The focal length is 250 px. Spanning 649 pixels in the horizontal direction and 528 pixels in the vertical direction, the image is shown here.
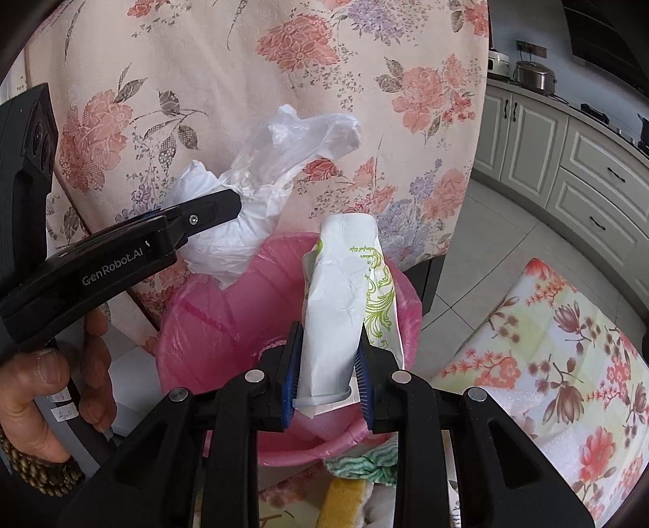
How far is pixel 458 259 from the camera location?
1.098 metres

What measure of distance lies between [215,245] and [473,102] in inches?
19.28

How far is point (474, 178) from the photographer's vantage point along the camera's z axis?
5.046 ft

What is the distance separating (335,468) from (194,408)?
0.120 metres

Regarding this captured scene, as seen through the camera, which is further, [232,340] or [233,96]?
[232,340]

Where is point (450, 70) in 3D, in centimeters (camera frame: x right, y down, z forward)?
(20.3, -32.2, 27.3)

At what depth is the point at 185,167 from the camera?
223mm

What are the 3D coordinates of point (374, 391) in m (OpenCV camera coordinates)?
(0.016, 0.039, 0.072)

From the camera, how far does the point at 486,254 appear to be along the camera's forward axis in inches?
42.77

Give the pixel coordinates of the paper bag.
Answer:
(340,308)

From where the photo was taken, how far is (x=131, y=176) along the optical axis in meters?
0.172

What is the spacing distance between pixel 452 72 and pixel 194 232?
439 millimetres

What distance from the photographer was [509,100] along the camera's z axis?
0.918 meters

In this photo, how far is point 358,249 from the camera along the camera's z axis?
0.126 metres

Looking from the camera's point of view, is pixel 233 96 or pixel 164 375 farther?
pixel 233 96

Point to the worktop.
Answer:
(568,365)

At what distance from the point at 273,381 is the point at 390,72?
360 millimetres

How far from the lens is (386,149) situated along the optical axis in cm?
32.5

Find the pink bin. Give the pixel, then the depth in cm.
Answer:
(211, 325), 28.4 cm

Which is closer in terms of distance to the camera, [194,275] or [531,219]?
[194,275]
